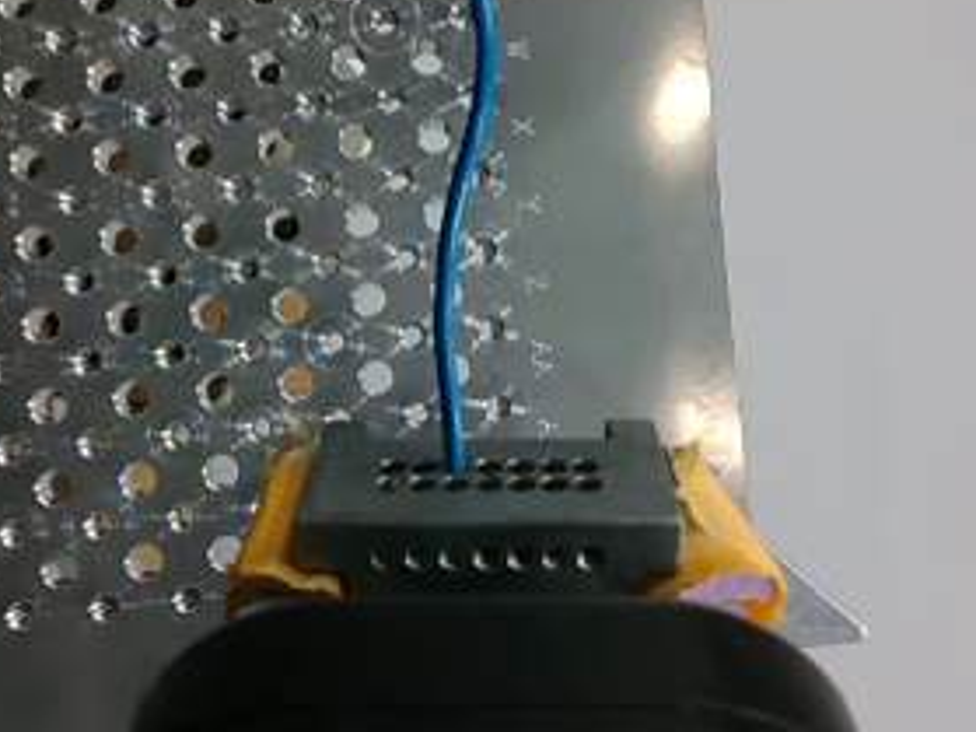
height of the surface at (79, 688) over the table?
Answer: Relative to the table, the height of the surface at (79, 688) is 1.5cm.
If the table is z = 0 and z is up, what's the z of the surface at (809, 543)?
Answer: The surface at (809, 543) is 0.0cm above the table.
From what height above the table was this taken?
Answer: The lens's height over the table is 27.6cm.
